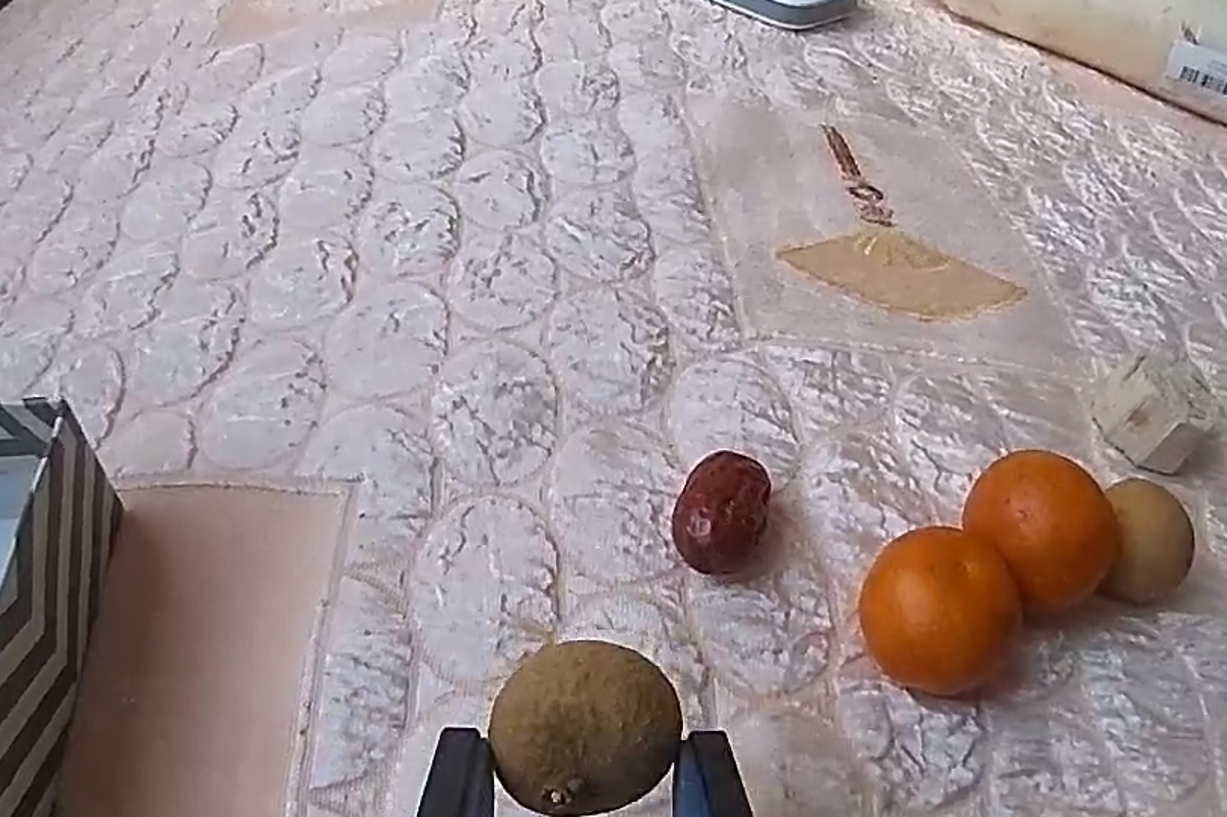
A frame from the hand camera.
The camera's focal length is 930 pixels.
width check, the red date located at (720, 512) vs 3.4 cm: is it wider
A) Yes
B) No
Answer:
B)
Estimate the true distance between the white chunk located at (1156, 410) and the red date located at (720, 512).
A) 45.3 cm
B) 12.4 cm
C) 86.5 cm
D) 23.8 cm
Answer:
B)
